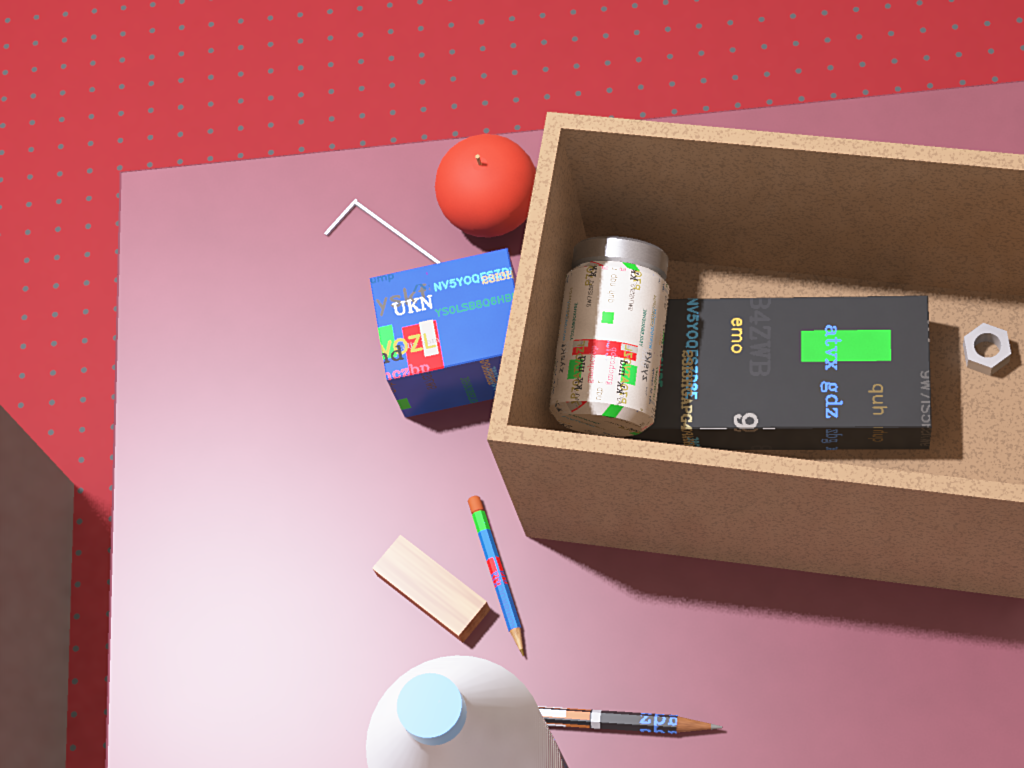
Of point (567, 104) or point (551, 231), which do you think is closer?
point (551, 231)

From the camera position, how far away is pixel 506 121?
7.188 feet

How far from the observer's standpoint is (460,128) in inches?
86.41

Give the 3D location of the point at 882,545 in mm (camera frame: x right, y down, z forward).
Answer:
(208, 91, 1292)

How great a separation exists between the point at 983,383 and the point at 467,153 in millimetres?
346

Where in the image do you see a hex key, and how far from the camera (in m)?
(382, 223), 1.482 m

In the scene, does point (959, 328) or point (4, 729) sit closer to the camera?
point (959, 328)

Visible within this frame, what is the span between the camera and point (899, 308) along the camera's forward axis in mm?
1372

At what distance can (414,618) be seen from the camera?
138.4cm

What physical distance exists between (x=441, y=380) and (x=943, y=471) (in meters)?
0.306

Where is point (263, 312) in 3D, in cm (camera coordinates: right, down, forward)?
(-15.9, -4.6, 147.3)

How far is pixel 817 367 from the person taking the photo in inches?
53.74

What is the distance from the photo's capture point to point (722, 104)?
2168 millimetres

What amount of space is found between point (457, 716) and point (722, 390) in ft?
1.282

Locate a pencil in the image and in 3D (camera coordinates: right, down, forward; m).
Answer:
(622,720), at (0.064, 0.195, 1.334)

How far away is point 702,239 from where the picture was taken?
1.409 m

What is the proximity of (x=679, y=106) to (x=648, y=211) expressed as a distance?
80.8 centimetres

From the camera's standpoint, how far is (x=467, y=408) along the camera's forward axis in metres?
1.430

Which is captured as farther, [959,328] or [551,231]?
[959,328]
